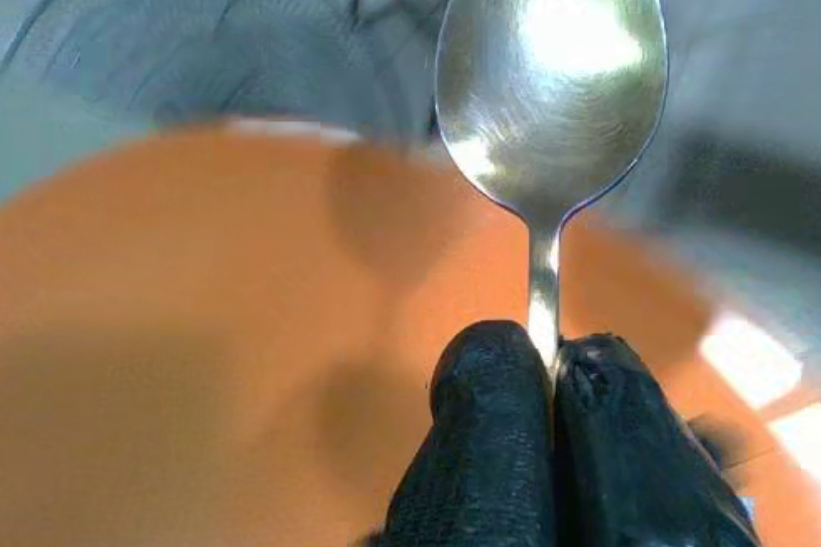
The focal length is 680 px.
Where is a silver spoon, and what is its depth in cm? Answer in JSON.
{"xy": [549, 60], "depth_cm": 11.9}
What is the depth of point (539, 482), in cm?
6.4
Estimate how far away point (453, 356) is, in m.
0.09
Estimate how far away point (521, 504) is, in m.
0.06
